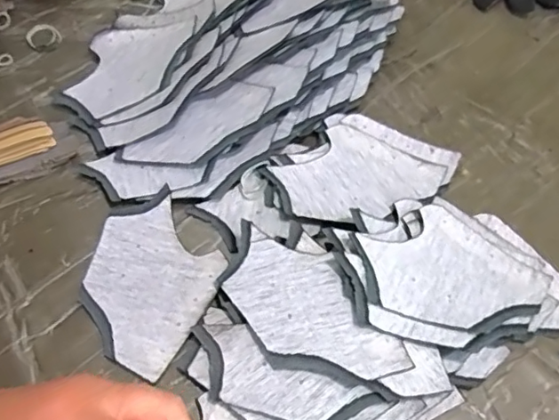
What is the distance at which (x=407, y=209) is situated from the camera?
44.6cm

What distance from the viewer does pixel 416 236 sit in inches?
16.92

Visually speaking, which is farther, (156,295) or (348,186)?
(348,186)

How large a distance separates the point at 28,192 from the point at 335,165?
25.5 cm

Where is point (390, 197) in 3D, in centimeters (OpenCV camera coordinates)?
(9.0, -1.0, 45.8)

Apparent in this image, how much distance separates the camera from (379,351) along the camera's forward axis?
1.219 feet

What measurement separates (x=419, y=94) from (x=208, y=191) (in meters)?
0.23

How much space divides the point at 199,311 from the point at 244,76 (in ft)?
0.69

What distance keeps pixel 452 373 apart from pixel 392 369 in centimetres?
4.8

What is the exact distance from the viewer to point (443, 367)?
375 millimetres

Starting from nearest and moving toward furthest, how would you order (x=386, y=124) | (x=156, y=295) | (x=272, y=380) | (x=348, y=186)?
(x=272, y=380) < (x=156, y=295) < (x=348, y=186) < (x=386, y=124)

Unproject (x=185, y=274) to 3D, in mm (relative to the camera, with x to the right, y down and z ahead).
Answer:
(-71, 48, 416)

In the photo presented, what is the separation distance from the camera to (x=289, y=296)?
0.39m

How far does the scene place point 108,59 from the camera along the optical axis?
520 mm

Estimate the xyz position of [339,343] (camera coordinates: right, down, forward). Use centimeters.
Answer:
(4.0, 8.8, 37.3)

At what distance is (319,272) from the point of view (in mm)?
402

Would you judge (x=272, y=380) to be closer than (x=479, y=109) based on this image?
Yes

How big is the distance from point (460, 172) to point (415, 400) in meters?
0.21

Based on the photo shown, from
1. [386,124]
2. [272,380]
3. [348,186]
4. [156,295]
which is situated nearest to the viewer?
[272,380]

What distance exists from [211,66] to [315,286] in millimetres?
217

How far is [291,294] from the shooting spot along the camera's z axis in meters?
0.39

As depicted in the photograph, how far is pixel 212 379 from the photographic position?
0.37m

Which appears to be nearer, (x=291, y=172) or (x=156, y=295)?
(x=156, y=295)
